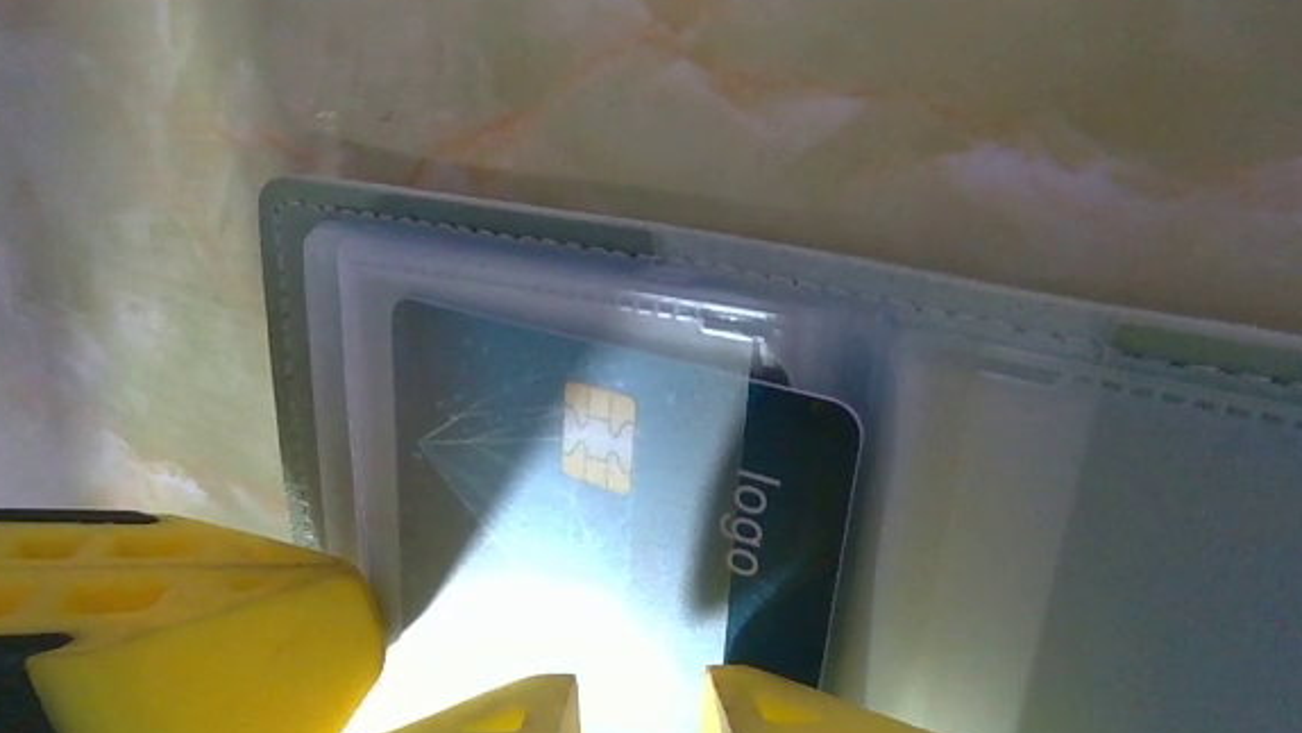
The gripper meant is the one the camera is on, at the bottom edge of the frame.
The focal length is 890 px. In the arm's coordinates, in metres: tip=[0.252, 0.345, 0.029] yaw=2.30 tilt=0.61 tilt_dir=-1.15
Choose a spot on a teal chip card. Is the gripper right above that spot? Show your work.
Teal chip card: pixel (792, 502)
Going straight down, the gripper lands at: (671, 686)
Error right in the image ≈ 0.014 m
Error up in the image ≈ 0.025 m
Image right, in the arm's axes = (cos(yaw), sin(yaw)) = (cos(2.30), sin(2.30)) = (-0.666, 0.746)
Image up, in the arm's axes = (-sin(yaw), cos(yaw)) = (-0.746, -0.666)
Move = error right × image right + error up × image up = 0.014 × (-0.666, 0.746) + 0.025 × (-0.746, -0.666) = (-0.028, -0.006) m
Target = tip + move = (0.252, 0.345) + (-0.028, -0.006) = (0.224, 0.339) m
Distance to move = √((-0.028)² + (-0.006)²) = 0.029 m
Lined up (within 0.02 m)? 0.029 ≥ 0.02, so no
